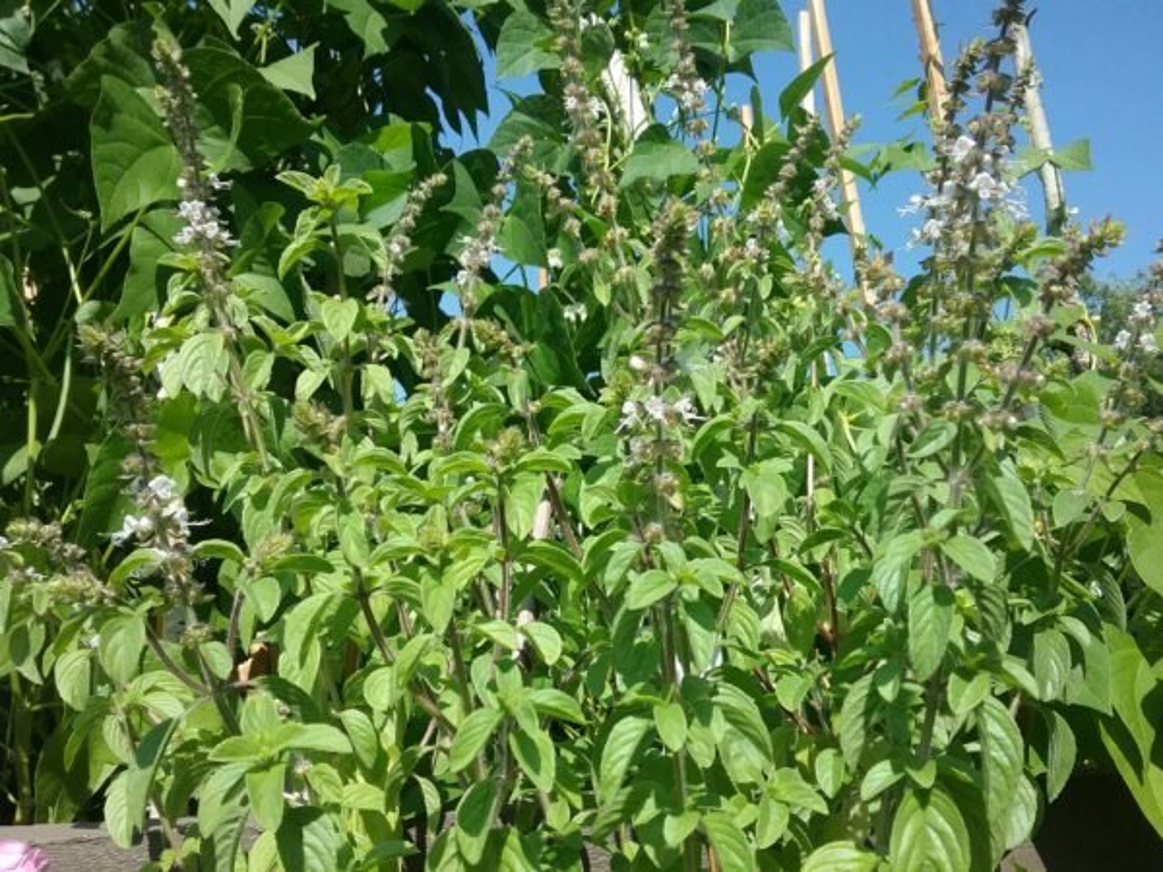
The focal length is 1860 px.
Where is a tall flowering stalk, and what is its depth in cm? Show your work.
Pixel: (204, 225)
Edges: (161, 39), (262, 466)
Apparent size = √((262 − 161)² + (466 − 39)²) = 439 px
True size ≈ 29.7 cm
Distance from the camera = focal length × true size / apparent size = 1860 × 29.7 / 439 = 125.8 cm
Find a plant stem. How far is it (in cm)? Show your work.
Pixel: (345, 340)
Edges: (334, 214), (349, 421)
Apparent size = √((349 − 334)² + (421 − 214)²) = 208 px
True size ≈ 15.7 cm
Distance from the camera = focal length × true size / apparent size = 1860 × 15.7 / 208 = 140.4 cm
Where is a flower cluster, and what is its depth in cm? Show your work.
Pixel: (487, 231)
Edges: (464, 316), (522, 138)
Apparent size = √((522 − 464)² + (316 − 138)²) = 187 px
True size ≈ 14.8 cm
Distance from the camera = focal length × true size / apparent size = 1860 × 14.8 / 187 = 147.2 cm
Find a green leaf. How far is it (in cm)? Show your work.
Pixel: (130, 154)
Edges: (119, 80), (138, 210)
Apparent size = √((138 − 119)² + (210 − 80)²) = 131 px
True size ≈ 10.9 cm
Distance from the camera = focal length × true size / apparent size = 1860 × 10.9 / 131 = 154.8 cm
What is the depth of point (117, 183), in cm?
154.4
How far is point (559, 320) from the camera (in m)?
1.664
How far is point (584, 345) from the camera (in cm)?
168.3
